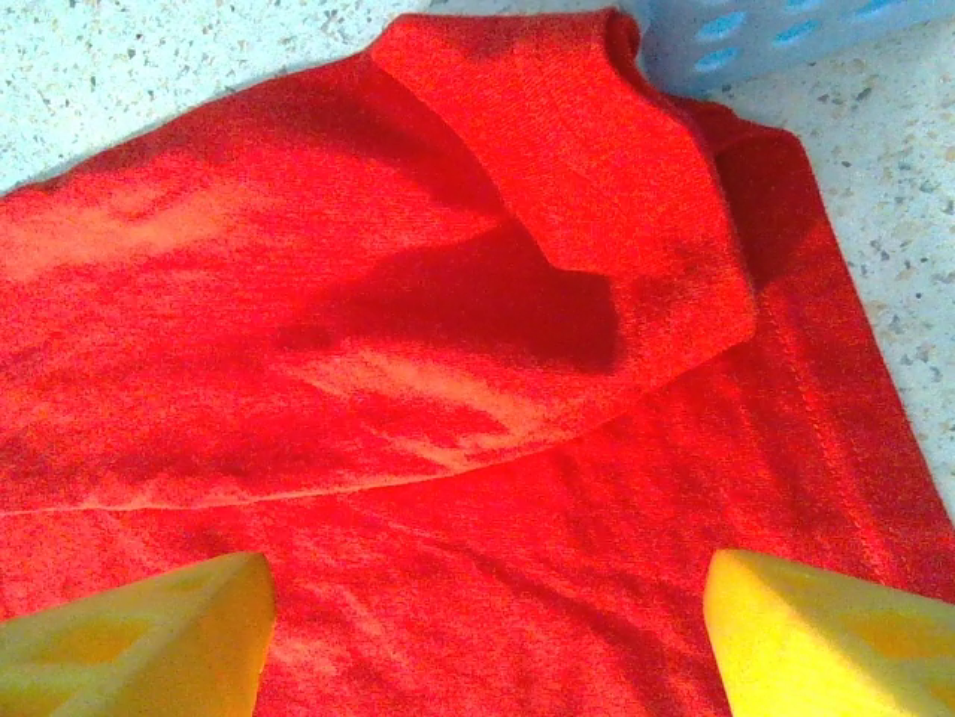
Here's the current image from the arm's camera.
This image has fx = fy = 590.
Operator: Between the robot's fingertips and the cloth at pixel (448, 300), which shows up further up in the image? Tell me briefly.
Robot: In the image, the cloth at pixel (448, 300) appears further up.
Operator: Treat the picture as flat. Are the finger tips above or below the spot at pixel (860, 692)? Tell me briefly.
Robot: In the picture, the finger tips are above the spot at pixel (860, 692).
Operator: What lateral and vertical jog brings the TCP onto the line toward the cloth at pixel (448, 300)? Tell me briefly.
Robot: Shift it 1.0 cm left and 2.0 cm up.
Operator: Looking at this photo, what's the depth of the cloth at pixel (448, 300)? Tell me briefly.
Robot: About 15.1 cm.
